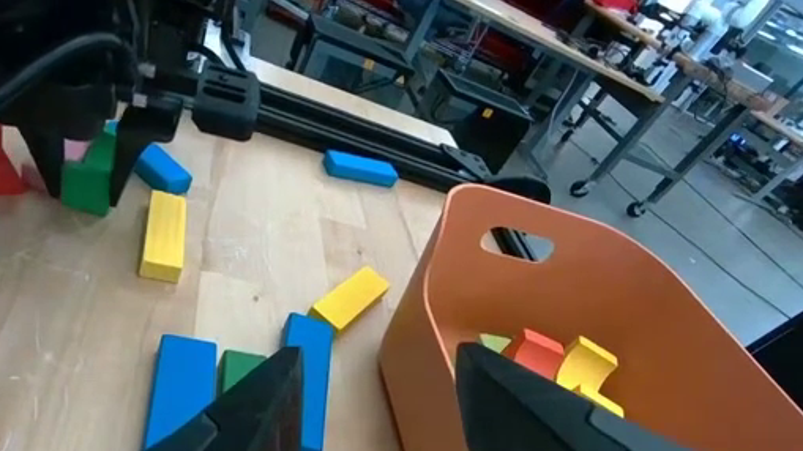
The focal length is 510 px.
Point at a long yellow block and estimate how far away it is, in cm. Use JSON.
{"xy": [168, 205], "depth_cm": 34.4}
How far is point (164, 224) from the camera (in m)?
0.33
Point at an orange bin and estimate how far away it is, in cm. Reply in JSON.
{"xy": [601, 292], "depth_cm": 36.1}
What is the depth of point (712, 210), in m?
4.31
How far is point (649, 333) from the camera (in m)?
0.35
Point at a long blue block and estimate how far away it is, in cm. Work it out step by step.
Position in the image: (346, 166)
Endpoints: (324, 161), (398, 176)
Apparent span = √((398 − 324)² + (176 − 161)²) = 76 px
Physical span ≈ 7.8 cm
Depth = focal length × physical span ÷ apparent span = 510 × 7.8 ÷ 76 = 52.3 cm
